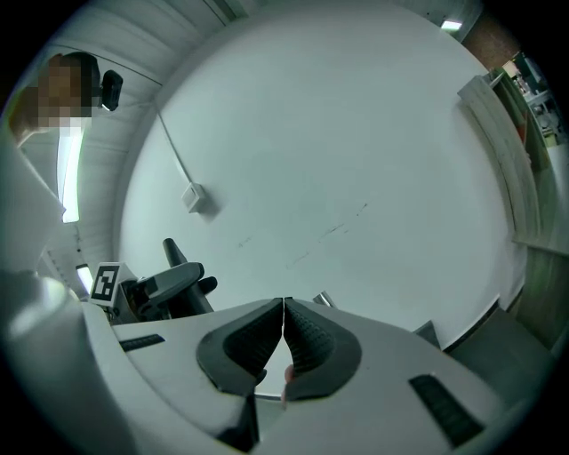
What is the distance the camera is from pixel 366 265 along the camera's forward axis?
35.5cm

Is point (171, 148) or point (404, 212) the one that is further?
point (171, 148)

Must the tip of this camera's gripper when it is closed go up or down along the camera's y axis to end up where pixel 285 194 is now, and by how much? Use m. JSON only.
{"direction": "up", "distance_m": 0.156}

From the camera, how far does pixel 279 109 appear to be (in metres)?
0.368

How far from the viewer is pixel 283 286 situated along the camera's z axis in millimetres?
435

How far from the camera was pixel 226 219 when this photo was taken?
46.4 centimetres

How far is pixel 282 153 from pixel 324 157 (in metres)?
0.131

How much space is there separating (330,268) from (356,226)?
0.149 m

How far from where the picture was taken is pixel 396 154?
11.61 inches

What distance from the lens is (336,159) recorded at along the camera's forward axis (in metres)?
0.346

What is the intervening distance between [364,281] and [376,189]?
274mm

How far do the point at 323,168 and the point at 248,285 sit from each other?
47.4cm

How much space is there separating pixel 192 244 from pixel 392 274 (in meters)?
0.773

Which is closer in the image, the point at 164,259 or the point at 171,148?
the point at 171,148

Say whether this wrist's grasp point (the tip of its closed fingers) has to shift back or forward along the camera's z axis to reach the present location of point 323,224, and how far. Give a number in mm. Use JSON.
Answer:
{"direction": "forward", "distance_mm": 272}

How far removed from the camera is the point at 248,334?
61mm

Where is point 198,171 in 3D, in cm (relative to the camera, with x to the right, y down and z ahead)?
(-35.5, -23.7, 47.8)

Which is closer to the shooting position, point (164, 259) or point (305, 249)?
point (305, 249)

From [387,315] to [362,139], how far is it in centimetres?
57.7

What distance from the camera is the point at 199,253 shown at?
1.721 feet

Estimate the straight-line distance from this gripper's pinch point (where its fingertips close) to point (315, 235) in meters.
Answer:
0.300

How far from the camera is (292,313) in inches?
3.31

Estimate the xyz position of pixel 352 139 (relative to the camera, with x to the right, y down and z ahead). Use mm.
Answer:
(199, -258, 326)

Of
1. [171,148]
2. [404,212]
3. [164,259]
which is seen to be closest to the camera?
[404,212]

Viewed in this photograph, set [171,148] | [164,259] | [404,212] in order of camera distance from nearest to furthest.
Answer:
[404,212], [171,148], [164,259]

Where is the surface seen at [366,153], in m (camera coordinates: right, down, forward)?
(0.236, -0.215, 0.320)

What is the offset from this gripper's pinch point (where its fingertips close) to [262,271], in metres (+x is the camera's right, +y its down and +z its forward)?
(-0.068, 0.097, 0.342)
